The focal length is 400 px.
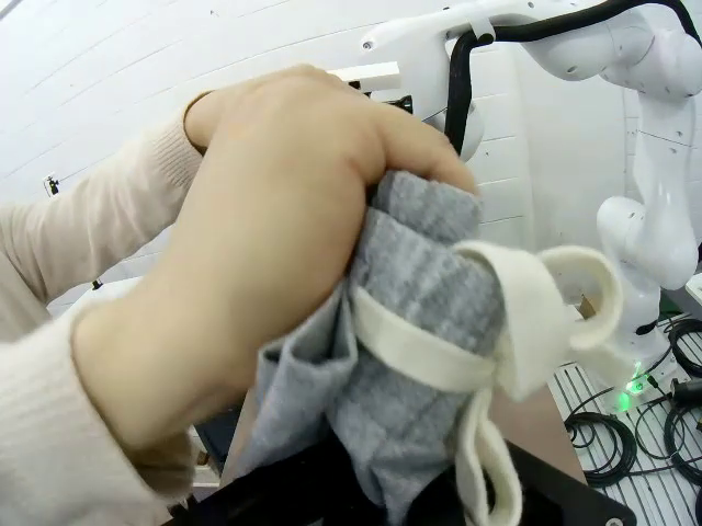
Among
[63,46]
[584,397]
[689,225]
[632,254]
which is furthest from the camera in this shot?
[63,46]

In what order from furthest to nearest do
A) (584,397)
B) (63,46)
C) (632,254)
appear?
(63,46) → (584,397) → (632,254)

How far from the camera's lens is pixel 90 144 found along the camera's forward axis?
1.591 meters

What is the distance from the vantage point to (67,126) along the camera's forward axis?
154.5 cm

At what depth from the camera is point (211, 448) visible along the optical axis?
4.265 feet

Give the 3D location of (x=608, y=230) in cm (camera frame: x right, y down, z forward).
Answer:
(48.5, -7.1, 63.3)

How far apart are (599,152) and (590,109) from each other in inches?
8.24

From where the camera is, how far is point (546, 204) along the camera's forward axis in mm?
1643

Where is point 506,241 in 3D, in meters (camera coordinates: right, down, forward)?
(0.729, -0.124, 1.748)

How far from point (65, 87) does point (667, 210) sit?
7.464ft

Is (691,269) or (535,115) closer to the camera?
(691,269)

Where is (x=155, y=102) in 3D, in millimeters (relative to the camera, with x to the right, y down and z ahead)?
(-858, -733, 1504)

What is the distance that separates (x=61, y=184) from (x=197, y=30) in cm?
111.3

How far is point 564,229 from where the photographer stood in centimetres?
169.4

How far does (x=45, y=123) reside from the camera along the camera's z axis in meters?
1.531

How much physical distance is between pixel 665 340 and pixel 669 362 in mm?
54

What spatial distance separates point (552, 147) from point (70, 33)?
2.307 metres

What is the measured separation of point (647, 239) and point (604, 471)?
0.421 meters

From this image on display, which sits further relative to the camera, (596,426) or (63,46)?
(63,46)

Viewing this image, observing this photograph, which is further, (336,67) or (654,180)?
(336,67)

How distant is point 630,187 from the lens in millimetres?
1568

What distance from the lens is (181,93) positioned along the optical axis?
1487 mm

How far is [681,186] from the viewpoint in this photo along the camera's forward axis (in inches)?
17.28
